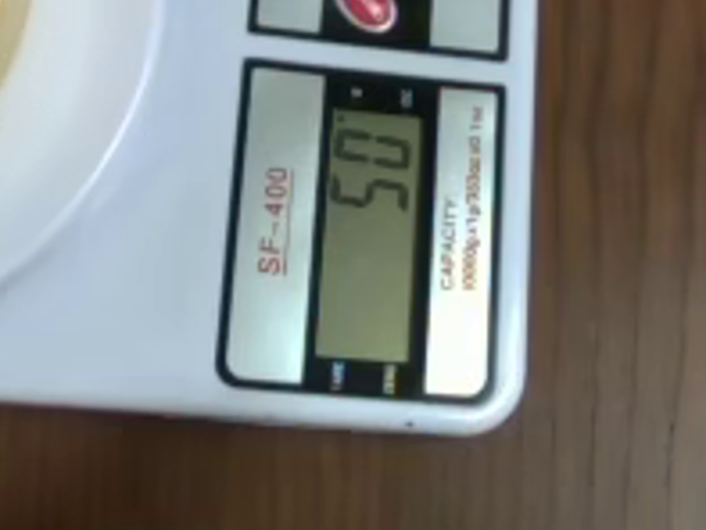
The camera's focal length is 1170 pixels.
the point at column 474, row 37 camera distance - 0.25 m
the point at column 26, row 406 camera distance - 0.25 m
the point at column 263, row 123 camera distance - 0.24 m
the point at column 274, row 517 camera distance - 0.25 m
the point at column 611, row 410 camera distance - 0.25 m
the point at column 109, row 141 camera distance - 0.23 m
